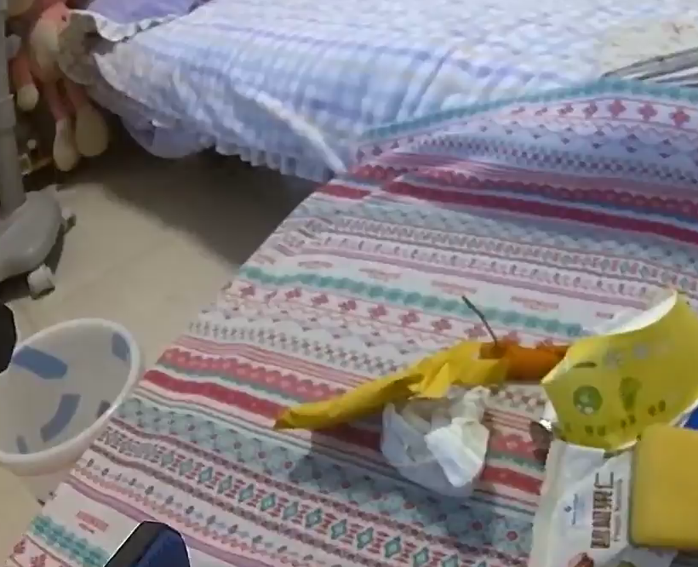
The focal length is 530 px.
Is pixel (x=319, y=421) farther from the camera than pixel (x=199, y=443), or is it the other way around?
pixel (x=199, y=443)
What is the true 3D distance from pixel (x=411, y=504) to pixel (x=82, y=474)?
270 mm
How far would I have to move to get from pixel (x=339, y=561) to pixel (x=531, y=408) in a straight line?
172 mm
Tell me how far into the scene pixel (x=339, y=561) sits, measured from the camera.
295 mm
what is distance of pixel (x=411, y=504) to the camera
320 mm
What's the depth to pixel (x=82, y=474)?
393 mm
